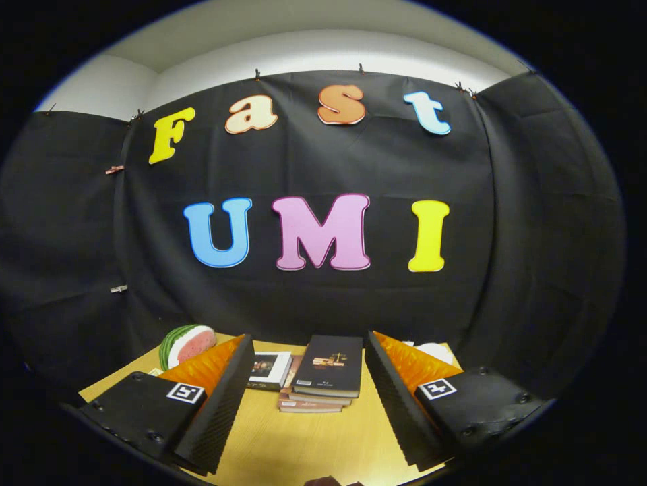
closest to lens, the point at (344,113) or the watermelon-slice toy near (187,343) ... watermelon-slice toy near (187,343)
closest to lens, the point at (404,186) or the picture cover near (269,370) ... picture cover near (269,370)
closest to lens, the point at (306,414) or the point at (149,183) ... point at (306,414)
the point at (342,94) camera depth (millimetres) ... 788
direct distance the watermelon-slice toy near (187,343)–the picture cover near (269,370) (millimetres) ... 328
